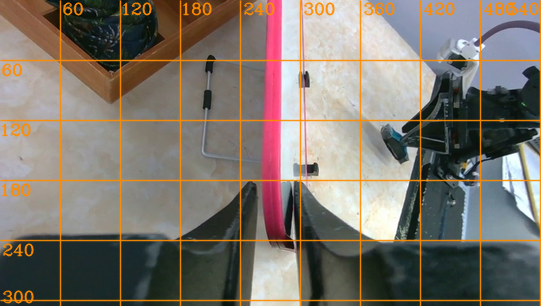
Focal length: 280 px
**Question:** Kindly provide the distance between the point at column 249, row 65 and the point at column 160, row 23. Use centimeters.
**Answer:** 13.7

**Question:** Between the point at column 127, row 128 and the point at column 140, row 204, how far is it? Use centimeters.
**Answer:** 9.0

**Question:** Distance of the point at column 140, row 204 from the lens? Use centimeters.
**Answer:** 29.4

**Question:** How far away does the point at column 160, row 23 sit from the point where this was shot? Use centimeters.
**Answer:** 38.0

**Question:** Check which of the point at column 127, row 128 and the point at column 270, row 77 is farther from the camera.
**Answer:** point at column 127, row 128

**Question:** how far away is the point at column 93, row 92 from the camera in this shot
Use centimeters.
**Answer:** 31.0

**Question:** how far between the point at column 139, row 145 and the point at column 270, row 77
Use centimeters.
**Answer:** 25.9

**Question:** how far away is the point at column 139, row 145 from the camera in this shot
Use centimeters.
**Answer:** 31.5

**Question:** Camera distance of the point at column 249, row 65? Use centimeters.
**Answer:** 43.4

